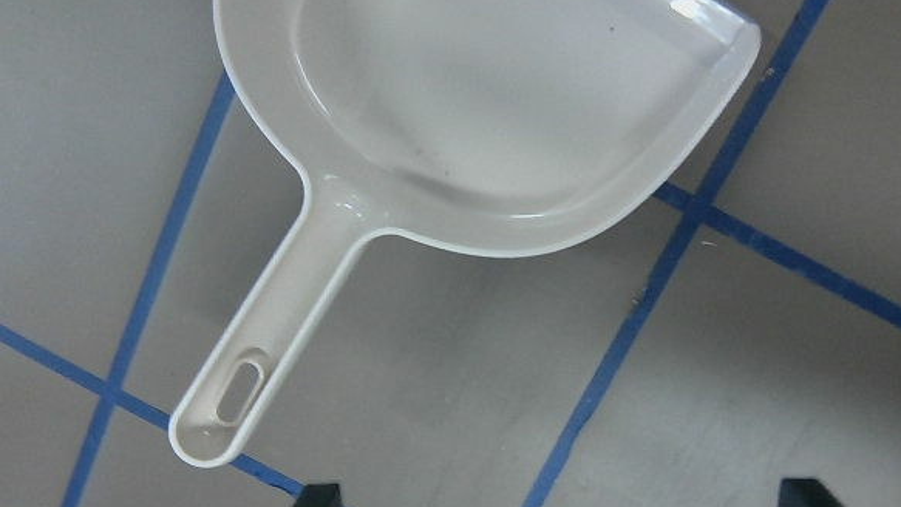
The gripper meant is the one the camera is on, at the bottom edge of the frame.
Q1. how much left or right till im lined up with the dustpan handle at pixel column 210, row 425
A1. Lining my fingers up with the dustpan handle at pixel column 210, row 425 takes a sideways move of 14.1 cm to the left.

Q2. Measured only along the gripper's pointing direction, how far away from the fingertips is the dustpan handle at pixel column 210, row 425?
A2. The fingertips would draw even with the dustpan handle at pixel column 210, row 425 after a forward move of 14.0 cm.

